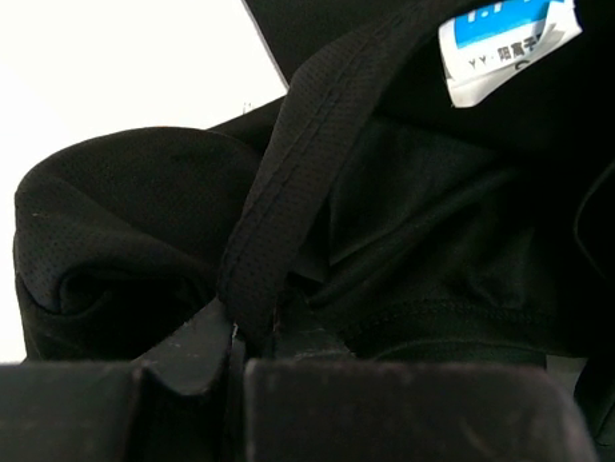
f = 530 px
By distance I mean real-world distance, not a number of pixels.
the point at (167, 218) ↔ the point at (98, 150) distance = 27 mm
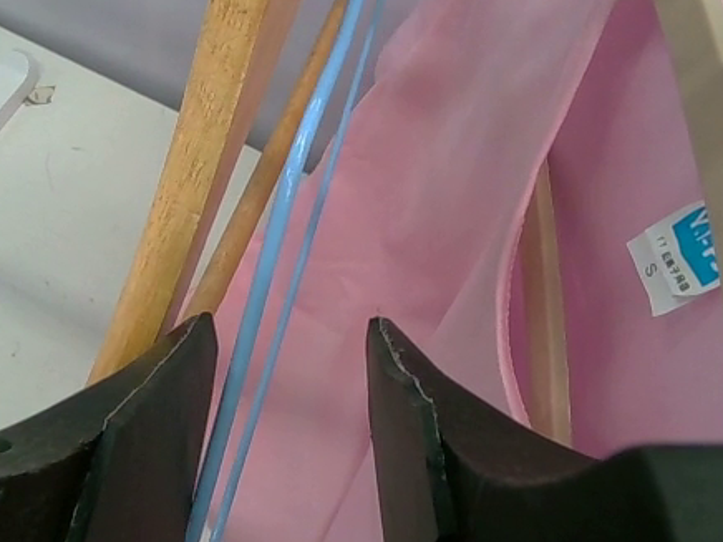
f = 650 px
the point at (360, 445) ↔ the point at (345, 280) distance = 113 mm
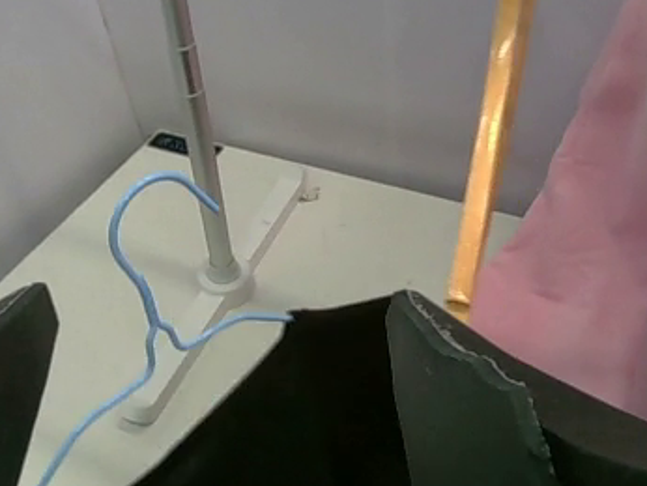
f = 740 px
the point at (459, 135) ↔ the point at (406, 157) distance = 75 mm
